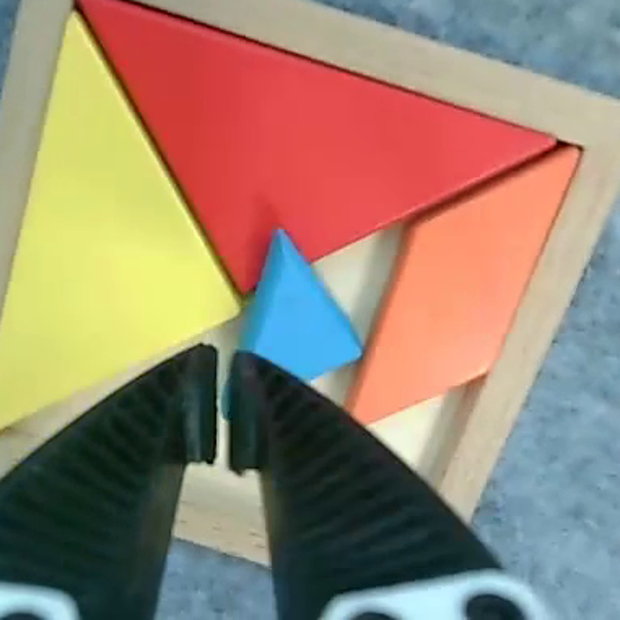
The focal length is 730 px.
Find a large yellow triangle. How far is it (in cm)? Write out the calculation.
Location: (91, 246)
Endpoints: (21, 224), (220, 268)
Size in pixels = √((220 - 21)² + (268 - 224)²) = 204 px
Actual size ≈ 4.1 cm
Depth = focal length × actual size / size in pixels = 730 × 4.1 / 204 = 14.7 cm
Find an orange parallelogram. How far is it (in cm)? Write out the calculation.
Location: (467, 280)
Endpoints: (400, 256), (518, 306)
Size in pixels = √((518 - 400)² + (306 - 256)²) = 128 px
Actual size ≈ 2.6 cm
Depth = focal length × actual size / size in pixels = 730 × 2.6 / 128 = 14.8 cm
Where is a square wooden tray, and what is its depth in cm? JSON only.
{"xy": [344, 44], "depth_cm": 13.6}
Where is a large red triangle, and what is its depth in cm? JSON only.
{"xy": [296, 140], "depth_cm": 14.0}
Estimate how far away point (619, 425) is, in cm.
15.9
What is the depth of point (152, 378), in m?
0.111
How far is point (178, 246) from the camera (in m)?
0.146
